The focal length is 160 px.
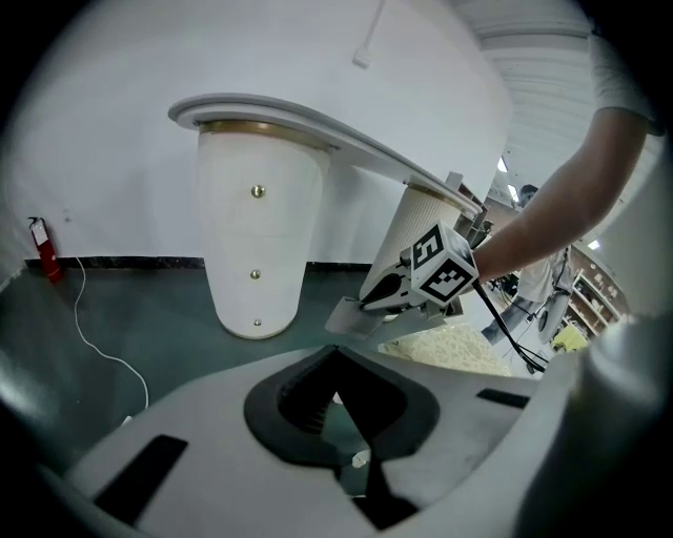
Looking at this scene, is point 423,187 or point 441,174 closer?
point 423,187

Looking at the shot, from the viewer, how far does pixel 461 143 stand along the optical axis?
92.2cm

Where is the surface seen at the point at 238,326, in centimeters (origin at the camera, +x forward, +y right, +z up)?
(55.2, -38.0, -22.8)

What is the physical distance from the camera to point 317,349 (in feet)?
0.33

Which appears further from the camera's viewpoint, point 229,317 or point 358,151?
point 229,317

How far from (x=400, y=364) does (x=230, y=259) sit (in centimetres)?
44.8

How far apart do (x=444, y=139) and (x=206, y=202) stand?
59.77 inches

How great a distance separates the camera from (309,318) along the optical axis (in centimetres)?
80.8

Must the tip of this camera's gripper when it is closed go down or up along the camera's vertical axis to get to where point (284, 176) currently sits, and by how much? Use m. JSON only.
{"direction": "up", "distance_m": 0.260}

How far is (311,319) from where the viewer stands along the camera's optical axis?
0.80 m

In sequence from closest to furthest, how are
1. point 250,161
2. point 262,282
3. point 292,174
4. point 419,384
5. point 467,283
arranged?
point 419,384 < point 467,283 < point 250,161 < point 292,174 < point 262,282

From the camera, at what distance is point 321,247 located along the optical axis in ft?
3.49

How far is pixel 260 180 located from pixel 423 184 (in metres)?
0.56

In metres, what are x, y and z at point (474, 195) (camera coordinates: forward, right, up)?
(1.201, 1.402, 0.730)

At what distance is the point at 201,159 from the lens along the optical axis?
257 millimetres

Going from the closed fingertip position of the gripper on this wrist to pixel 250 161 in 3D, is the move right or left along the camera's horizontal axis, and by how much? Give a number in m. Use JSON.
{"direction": "left", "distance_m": 0.177}

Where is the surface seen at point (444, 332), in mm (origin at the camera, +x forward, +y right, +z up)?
(330, 269, -157)

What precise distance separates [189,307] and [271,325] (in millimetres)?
465

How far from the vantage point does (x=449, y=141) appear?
885mm

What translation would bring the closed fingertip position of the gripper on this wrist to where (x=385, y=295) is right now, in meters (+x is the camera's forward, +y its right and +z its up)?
(0.155, 0.080, 0.006)

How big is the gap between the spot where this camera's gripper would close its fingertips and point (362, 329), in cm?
22.2

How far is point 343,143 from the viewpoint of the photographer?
1.022 ft

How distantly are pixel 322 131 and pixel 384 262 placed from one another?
2.177ft

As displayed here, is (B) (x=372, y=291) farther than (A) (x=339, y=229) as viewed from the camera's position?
No

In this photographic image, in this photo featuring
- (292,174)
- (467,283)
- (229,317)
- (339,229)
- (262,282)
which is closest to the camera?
(467,283)

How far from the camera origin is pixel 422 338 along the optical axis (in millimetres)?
300

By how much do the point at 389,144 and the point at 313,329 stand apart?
1.15 meters
